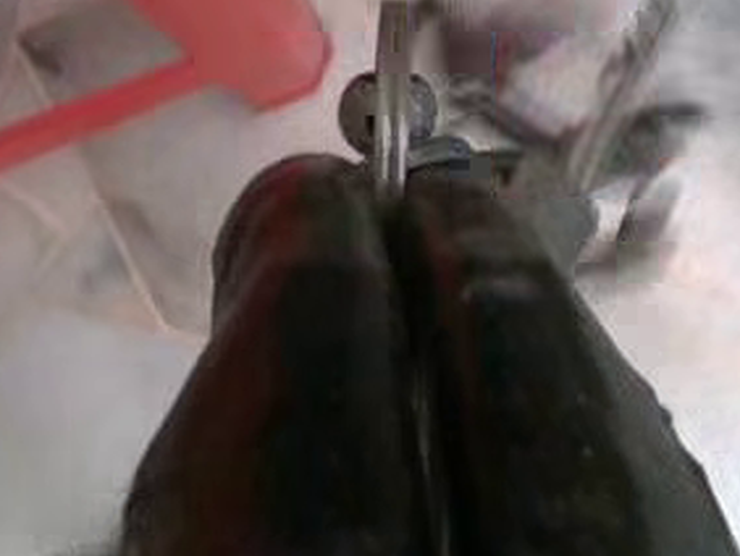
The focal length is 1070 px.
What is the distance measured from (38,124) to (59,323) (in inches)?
6.83

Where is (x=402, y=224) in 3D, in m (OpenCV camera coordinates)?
(0.002, -0.004, 0.083)

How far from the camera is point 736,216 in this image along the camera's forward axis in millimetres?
681

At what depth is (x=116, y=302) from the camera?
0.661 m

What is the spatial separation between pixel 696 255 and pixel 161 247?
0.336 m

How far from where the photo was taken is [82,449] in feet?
2.166

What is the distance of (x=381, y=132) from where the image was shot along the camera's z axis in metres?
0.101

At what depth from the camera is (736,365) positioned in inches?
26.86

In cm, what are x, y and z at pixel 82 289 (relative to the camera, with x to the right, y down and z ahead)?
(-18.0, 0.7, 66.0)

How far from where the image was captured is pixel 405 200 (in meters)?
0.088

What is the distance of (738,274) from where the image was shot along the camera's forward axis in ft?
2.237

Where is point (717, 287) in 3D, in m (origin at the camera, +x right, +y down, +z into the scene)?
(0.217, 0.005, 0.681)

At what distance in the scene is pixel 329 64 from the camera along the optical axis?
0.669 meters

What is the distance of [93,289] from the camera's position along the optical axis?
660 mm

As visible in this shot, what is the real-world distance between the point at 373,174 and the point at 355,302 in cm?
2.8
